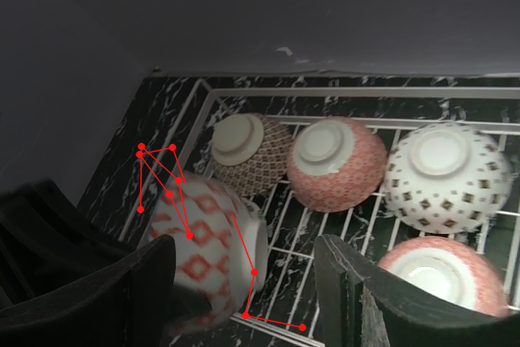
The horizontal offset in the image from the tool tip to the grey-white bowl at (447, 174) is 16.8 cm to the right.
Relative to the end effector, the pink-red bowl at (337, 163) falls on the right.
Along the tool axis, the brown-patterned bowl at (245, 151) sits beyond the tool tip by 25.4 cm.
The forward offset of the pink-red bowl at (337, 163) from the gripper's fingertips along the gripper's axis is 19.9 cm.
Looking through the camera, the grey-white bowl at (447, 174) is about 33.5 cm away.
